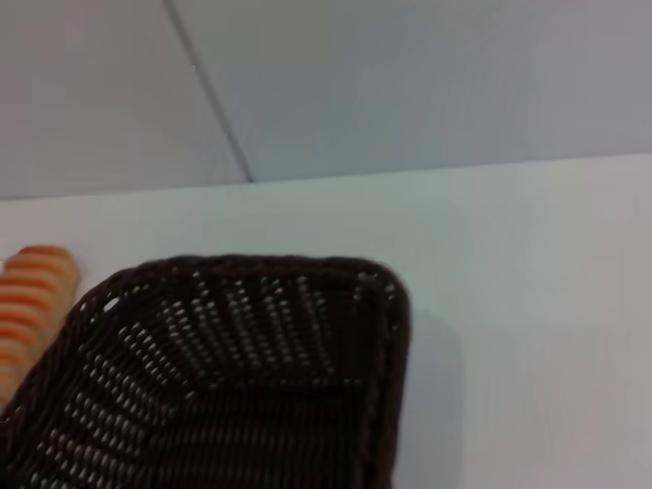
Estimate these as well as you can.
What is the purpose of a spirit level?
A spirit level is used to check whether a surface is perfectly horizontal or vertical.
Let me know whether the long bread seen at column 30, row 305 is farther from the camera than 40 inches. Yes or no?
no
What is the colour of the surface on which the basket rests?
The surface on which the basket rests is white.
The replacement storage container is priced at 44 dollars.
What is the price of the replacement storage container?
The replacement storage container is priced at 44 dollars.
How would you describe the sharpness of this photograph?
The photograph is somewhat blurry and lacks fine detail.
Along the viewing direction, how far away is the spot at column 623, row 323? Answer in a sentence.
The picture puts the spot at column 623, row 323 at a depth of 16.1 inches.
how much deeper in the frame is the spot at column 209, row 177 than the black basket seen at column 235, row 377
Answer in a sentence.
Depth-wise, the spot at column 209, row 177 exceeds the black basket seen at column 235, row 377 by 4.9 inches.
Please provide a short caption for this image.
An empty woven basket on a tabletop
